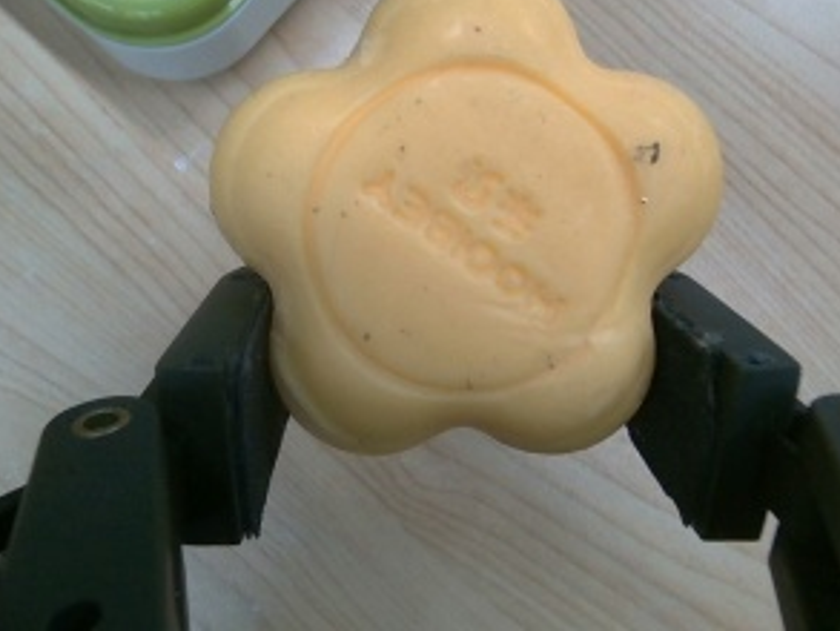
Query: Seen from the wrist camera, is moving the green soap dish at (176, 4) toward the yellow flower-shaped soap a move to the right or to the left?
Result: Right
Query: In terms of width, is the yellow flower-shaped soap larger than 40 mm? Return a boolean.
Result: True
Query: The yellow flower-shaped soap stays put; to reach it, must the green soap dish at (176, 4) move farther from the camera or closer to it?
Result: Closer
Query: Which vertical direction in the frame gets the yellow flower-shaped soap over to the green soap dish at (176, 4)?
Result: Up
